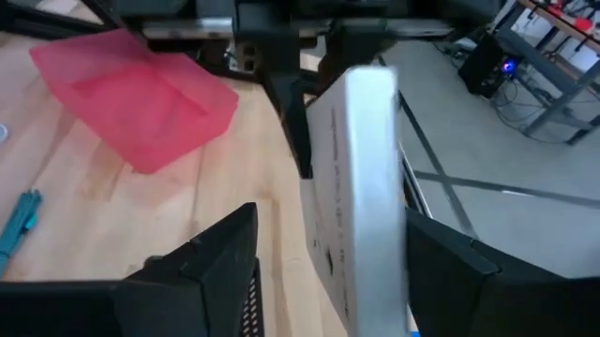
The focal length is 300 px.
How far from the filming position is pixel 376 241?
0.087 m

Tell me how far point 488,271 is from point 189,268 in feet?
0.203

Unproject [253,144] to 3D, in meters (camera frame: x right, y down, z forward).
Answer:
(-0.078, -0.038, 0.529)

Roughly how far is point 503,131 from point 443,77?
93.5 centimetres

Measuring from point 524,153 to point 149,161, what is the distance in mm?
3230

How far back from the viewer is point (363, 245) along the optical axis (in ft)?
0.284

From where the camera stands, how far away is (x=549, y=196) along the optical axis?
2360mm

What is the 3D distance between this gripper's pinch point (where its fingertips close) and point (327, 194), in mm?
11

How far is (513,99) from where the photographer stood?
342.2 cm

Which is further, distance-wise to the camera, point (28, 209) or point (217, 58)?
point (217, 58)

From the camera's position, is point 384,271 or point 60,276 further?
point 60,276

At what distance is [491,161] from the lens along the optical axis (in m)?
2.481

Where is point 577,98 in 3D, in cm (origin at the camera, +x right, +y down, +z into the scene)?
(304.6, -74.4, 329.6)

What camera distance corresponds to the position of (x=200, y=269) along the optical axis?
62 mm

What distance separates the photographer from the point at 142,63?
58.0 centimetres

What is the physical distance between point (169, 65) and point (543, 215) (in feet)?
8.585

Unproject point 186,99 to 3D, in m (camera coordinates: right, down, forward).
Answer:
(-0.206, -0.123, 0.558)

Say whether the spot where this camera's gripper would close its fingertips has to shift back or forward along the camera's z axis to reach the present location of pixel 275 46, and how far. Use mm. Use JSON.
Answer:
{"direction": "forward", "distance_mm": 39}

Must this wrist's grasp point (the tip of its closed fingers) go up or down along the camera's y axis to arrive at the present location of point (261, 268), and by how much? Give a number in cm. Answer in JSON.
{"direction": "down", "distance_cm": 11.0}

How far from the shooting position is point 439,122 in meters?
2.707

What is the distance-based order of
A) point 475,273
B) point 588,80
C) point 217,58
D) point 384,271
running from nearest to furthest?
point 475,273 < point 384,271 < point 217,58 < point 588,80

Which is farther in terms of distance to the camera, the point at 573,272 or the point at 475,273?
the point at 573,272

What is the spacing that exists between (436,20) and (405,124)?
2.457 meters

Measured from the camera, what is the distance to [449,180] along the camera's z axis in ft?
6.986

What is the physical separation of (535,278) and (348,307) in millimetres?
52

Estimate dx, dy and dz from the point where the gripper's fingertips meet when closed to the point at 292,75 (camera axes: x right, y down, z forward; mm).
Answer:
(-14, -66, 48)

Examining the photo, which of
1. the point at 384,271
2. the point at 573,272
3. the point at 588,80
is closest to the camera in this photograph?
the point at 384,271
